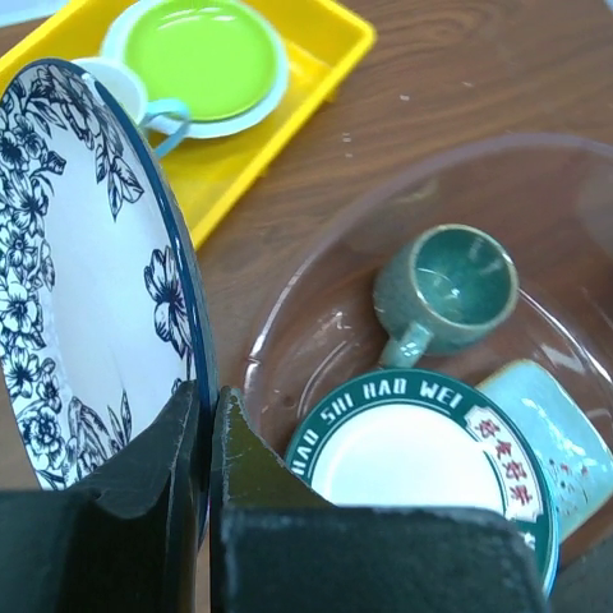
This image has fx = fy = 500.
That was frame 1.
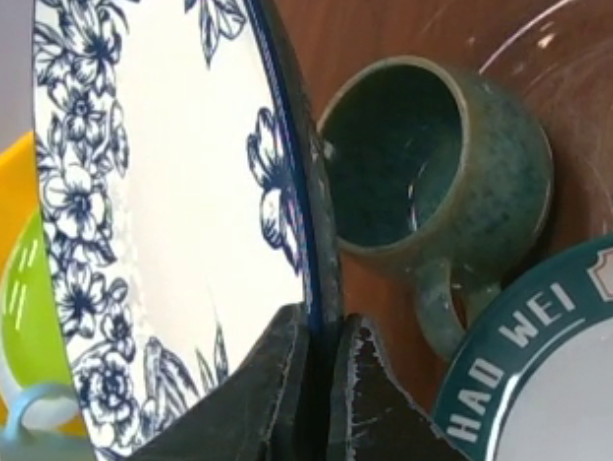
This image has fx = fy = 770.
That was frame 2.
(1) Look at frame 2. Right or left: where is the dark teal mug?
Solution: right
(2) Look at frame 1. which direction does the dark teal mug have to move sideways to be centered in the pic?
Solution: left
